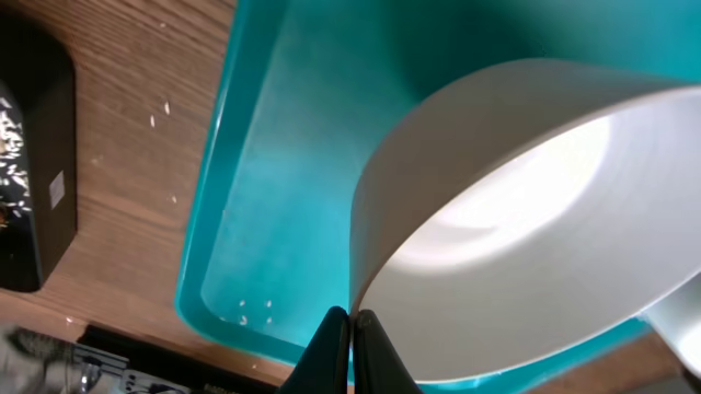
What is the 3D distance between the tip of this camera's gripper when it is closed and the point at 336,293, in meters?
0.178

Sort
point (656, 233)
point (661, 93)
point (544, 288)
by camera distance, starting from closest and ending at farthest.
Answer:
point (661, 93) → point (656, 233) → point (544, 288)

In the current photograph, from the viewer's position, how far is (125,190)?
228 mm

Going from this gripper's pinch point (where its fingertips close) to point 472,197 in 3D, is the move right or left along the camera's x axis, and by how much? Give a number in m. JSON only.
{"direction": "right", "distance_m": 0.048}

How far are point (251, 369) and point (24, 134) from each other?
31.1 cm

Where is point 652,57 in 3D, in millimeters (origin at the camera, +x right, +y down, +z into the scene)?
(121, -57, 142)

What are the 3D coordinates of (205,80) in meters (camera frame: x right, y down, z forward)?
(-0.072, -0.057, 0.173)

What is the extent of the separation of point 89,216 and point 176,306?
0.092 metres

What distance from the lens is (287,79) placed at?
16.5 cm

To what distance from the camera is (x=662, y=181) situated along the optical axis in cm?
11.3

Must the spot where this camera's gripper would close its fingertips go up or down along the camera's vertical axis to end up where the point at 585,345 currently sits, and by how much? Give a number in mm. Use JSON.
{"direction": "down", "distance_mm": 76}

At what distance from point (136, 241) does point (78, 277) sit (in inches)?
3.62

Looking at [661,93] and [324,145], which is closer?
[661,93]

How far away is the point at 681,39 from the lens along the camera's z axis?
5.40 inches

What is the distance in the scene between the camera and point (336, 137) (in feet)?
0.598

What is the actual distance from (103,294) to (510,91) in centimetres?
36.5

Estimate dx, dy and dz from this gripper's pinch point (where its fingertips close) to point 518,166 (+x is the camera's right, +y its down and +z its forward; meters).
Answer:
(0.062, -0.045, 0.035)

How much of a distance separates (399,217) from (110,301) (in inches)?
13.51

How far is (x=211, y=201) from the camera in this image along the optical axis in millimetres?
214

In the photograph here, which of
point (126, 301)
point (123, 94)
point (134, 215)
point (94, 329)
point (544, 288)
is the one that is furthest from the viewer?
point (94, 329)

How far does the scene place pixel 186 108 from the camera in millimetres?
184

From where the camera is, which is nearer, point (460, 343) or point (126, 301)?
point (460, 343)

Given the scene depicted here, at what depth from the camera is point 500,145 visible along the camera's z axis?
0.071 m

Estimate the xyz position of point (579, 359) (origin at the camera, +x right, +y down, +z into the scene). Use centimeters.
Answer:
(17.4, 12.3, 26.8)

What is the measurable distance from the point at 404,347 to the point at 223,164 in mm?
133

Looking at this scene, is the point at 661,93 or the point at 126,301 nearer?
the point at 661,93

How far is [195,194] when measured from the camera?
204 mm
